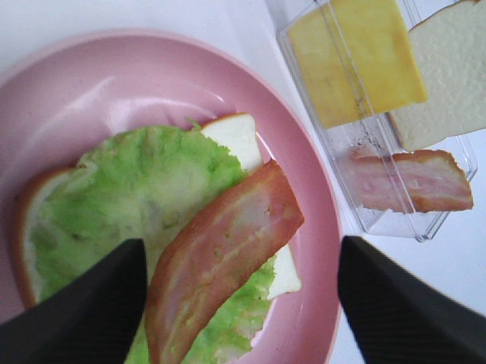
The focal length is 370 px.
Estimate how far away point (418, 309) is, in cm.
7.7
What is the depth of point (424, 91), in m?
0.22
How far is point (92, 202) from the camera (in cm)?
15.2
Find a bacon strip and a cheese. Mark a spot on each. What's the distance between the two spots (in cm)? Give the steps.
Bacon strip: at (233, 235), depth: about 17.9 cm
Cheese: at (372, 26), depth: about 22.7 cm
Difference across the image: about 14.3 cm
Depth difference = 22.7 - 17.9 = 4.8 cm
Straight-line distance = sqrt(difference across the image^2 + depth difference^2) = sqrt(14.3^2 + 4.8^2) = 15.1 cm
